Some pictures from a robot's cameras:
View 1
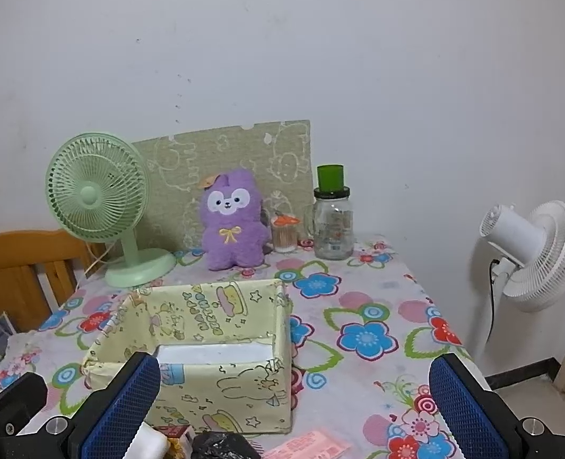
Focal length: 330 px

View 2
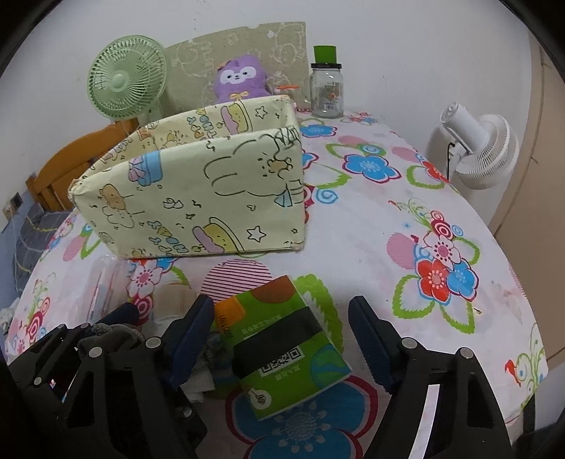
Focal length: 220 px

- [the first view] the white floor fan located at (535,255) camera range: 58.6 cm
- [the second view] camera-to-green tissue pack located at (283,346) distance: 10.0 cm
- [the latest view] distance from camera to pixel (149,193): 12.4 cm
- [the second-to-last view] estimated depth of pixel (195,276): 64.3 cm
